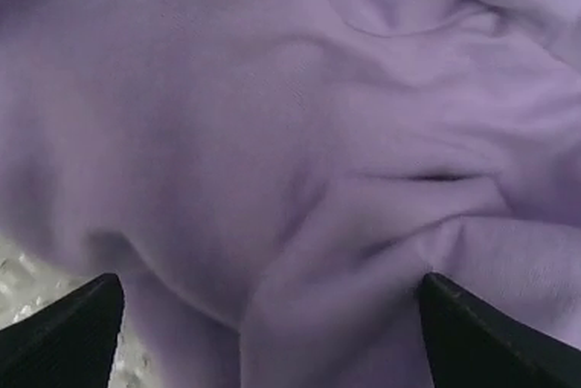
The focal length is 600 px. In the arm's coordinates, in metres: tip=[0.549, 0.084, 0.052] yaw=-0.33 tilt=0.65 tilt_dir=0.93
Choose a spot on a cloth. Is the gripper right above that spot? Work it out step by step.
Cloth: pixel (263, 78)
Where the gripper would land: (269, 285)
Offset right in the image ~ -0.004 m
Offset up in the image ~ 0.051 m
Image right, in the arm's axes = (cos(yaw), sin(yaw)) = (cos(-0.33), sin(-0.33)) = (0.946, -0.324)
Image up, in the arm's axes = (-sin(yaw), cos(yaw)) = (0.324, 0.946)
Move = offset right * image right + offset up * image up = -0.004 * (0.946, -0.324) + 0.051 * (0.324, 0.946) = (0.013, 0.050) m
New position = tip + move = (0.549, 0.084) + (0.013, 0.050) = (0.562, 0.134) m
Distance to move = sqrt(0.013**2 + 0.050**2) = 0.052 m
Lined up (within 0.02 m)? 0.052 >= 0.02, so no
